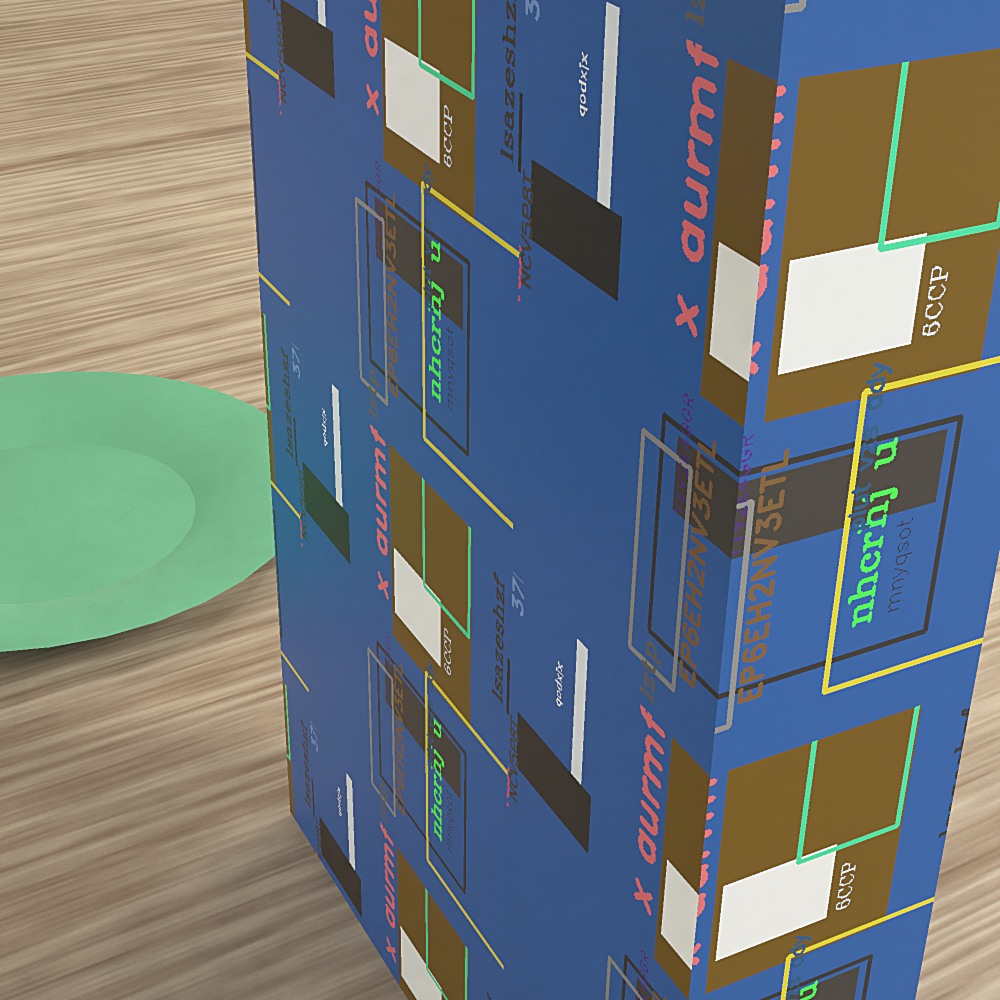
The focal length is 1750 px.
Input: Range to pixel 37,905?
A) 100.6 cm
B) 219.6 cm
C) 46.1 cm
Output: C)
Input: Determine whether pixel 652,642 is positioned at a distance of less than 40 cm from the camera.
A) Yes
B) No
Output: A)
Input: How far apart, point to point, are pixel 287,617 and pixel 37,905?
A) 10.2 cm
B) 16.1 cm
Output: A)
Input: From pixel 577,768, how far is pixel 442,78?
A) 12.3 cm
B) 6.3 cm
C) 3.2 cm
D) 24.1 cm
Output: A)
